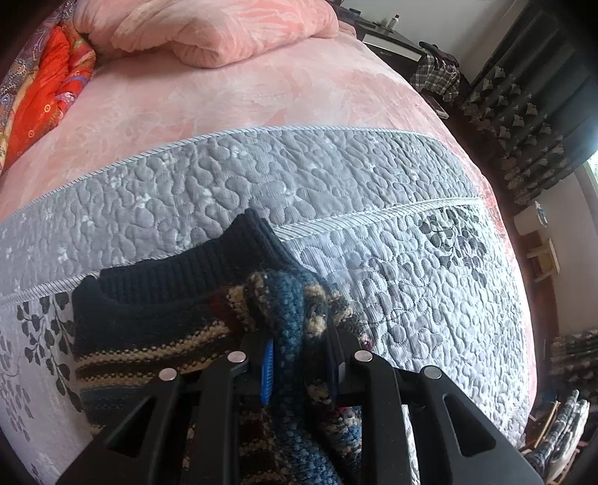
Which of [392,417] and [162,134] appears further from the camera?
[162,134]

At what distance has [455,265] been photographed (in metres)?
0.285

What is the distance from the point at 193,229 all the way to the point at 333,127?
0.882 feet

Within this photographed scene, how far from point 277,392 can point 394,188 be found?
12.20 inches

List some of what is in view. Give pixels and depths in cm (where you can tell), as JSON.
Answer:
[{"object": "orange patterned cloth", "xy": [40, 86]}, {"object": "rolled pink duvet", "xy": [224, 26]}, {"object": "pink blanket", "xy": [232, 97], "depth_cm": 31.4}, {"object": "bedspread", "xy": [261, 179], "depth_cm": 26.5}]

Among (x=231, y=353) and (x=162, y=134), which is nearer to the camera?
(x=231, y=353)

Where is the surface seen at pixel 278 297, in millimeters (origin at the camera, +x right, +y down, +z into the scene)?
(-10, 21, 108)

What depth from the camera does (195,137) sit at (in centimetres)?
27.0

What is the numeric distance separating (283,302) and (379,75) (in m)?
0.689

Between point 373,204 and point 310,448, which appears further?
point 373,204

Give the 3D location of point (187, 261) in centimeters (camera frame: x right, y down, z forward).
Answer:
(-10.5, 0.8, 19.4)

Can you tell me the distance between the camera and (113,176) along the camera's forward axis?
225 millimetres

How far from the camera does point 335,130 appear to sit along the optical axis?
32.8 cm

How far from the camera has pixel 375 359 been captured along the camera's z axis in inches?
3.00

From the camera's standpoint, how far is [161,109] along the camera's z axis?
280 millimetres

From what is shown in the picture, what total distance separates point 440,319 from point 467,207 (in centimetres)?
24.3

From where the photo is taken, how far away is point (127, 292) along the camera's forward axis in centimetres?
16.4

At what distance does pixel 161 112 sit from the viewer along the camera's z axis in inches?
10.94
